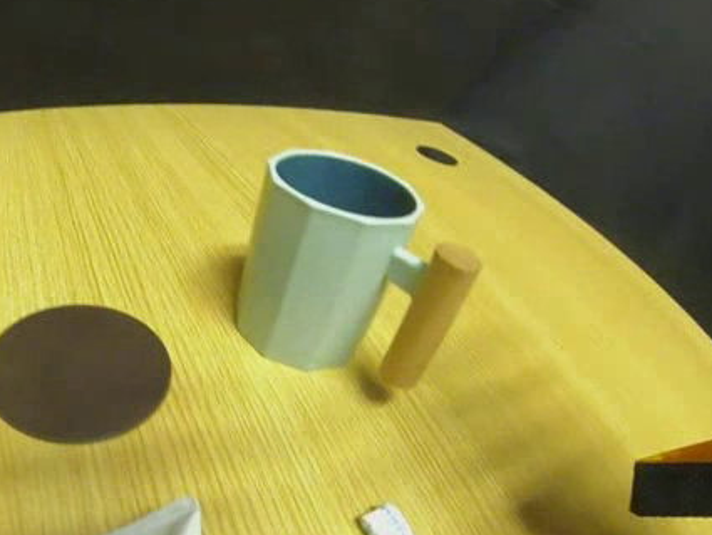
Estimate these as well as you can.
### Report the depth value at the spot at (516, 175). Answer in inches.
31.5

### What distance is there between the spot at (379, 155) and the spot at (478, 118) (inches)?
10.8

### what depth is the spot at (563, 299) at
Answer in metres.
0.517

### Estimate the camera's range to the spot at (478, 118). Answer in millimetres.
836

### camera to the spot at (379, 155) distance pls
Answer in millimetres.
666

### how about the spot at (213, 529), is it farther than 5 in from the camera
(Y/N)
Y

